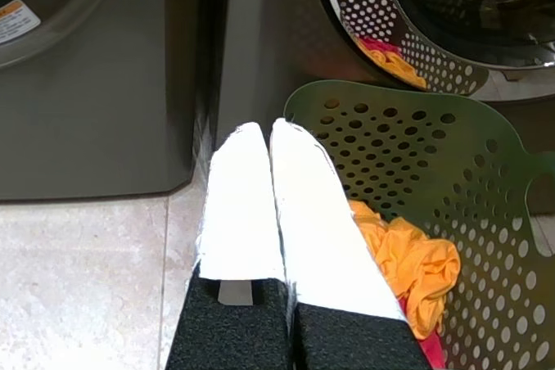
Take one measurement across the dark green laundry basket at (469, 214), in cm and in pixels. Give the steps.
True size ≈ 35.1 cm
Edges: (400, 91), (554, 366)
Apparent size = √((554 - 400)² + (366 - 91)²) = 315 px
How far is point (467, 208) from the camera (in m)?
0.716
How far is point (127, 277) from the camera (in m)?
0.817
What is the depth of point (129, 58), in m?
0.677
